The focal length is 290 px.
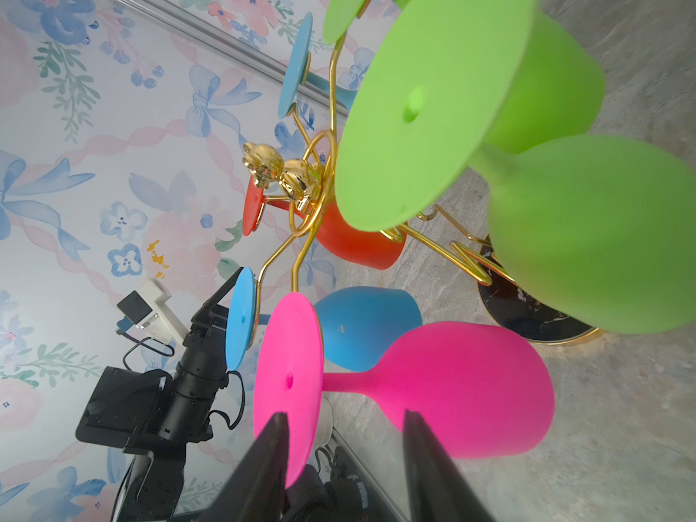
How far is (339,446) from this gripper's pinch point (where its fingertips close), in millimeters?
596

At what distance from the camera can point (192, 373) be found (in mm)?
352

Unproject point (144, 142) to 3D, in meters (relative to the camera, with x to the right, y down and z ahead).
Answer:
(-0.412, -0.226, 0.587)

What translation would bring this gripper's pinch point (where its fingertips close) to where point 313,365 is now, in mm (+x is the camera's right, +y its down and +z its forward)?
(-12, -11, 24)

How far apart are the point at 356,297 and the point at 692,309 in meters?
0.209

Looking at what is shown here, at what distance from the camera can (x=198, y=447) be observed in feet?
2.208

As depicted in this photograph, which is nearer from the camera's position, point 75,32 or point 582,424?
point 582,424

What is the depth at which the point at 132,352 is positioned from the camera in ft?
1.933

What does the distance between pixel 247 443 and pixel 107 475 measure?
279 mm

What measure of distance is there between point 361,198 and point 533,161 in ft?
0.224

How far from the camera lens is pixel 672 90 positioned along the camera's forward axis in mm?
271

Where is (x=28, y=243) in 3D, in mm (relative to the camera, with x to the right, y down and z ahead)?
(-558, -29, 501)

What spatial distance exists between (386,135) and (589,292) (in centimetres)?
11.1

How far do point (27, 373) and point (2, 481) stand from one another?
0.633 ft

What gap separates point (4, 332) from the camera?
0.493m

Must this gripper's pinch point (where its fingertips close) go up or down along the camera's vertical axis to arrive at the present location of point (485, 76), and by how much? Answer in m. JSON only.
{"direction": "up", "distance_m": 0.087}

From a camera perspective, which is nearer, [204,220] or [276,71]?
[204,220]

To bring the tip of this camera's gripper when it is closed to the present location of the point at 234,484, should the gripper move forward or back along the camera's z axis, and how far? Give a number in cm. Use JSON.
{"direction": "back", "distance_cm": 2.9}

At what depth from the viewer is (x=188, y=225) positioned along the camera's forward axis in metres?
0.631

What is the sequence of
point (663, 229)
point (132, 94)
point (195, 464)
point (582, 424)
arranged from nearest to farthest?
point (663, 229) < point (582, 424) < point (132, 94) < point (195, 464)

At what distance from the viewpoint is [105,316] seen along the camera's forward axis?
1.844ft

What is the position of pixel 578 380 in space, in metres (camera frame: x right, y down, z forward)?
(0.226, 0.109, 0.289)

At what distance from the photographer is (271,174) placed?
177mm

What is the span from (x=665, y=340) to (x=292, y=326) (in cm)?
30.9

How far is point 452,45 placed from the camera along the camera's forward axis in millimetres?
74

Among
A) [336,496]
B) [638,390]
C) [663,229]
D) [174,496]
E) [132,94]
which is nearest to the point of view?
[663,229]

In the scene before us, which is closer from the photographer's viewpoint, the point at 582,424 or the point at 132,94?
the point at 582,424
